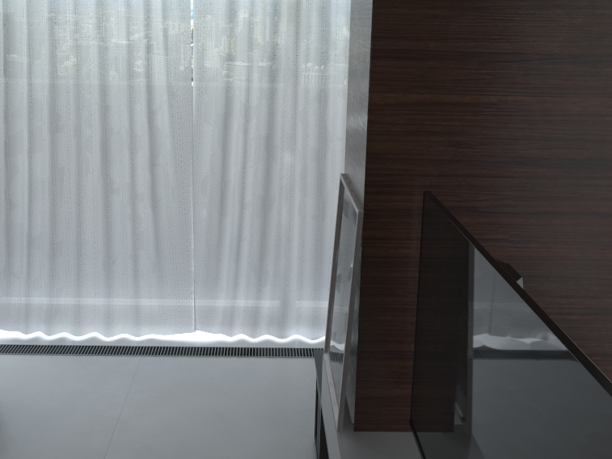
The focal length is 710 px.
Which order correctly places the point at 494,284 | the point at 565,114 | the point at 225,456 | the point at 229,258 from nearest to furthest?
the point at 494,284, the point at 565,114, the point at 225,456, the point at 229,258

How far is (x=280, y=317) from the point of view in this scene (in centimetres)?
397

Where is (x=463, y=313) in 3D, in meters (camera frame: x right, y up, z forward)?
(0.34, -0.18, 1.60)

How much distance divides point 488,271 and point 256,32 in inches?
96.6

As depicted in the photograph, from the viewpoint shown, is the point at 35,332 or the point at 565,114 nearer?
the point at 565,114

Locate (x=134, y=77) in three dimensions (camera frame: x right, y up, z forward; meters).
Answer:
(-0.88, 0.77, 3.56)

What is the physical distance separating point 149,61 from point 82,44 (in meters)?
0.36

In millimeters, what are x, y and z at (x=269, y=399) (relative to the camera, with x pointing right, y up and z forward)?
(-172, -784, 3419)

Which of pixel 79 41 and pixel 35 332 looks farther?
pixel 35 332

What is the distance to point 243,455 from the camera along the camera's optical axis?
3001mm

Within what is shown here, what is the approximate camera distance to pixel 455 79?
6.49 feet

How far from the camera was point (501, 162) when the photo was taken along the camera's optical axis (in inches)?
80.9

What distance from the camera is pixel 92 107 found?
3.63 metres

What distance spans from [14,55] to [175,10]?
85 centimetres

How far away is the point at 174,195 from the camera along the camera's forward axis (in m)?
3.76

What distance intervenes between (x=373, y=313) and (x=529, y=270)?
1.55 ft

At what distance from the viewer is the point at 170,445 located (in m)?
3.04

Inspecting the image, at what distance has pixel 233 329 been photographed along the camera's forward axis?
3974mm

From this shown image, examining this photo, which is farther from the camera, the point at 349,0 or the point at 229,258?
the point at 229,258

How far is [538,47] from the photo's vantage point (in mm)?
1965

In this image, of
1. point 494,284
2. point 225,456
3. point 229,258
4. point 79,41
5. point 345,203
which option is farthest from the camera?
point 229,258

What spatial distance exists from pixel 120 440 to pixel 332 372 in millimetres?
1089

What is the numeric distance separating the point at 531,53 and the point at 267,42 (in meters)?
1.84
